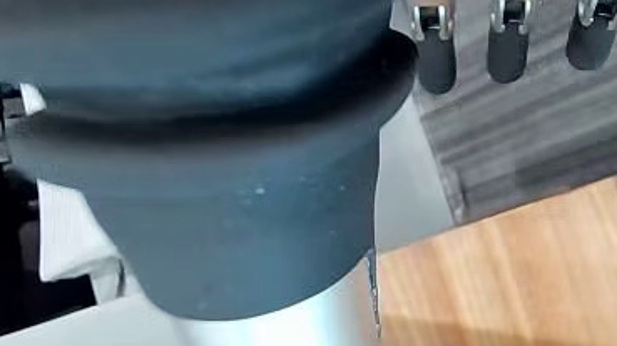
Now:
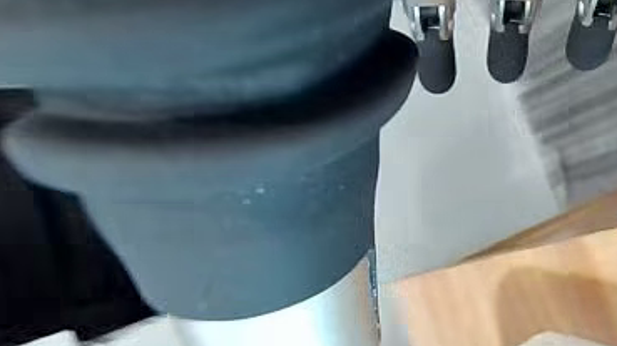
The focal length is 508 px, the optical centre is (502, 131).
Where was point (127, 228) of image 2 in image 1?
on the gripper
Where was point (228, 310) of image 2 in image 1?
on the gripper
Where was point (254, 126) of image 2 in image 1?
on the gripper
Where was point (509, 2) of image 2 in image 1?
on the gripper
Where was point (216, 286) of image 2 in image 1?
on the gripper
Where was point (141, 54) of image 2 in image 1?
on the gripper
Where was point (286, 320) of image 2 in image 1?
on the gripper
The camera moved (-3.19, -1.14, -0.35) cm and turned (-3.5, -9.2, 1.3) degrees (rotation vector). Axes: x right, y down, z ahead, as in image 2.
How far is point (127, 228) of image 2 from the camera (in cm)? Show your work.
Same point in image 1: it moves with the camera, so can't triangulate
Estimated depth ~ 5.6 cm
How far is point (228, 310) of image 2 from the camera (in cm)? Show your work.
Same point in image 1: it moves with the camera, so can't triangulate
Estimated depth ~ 6.2 cm
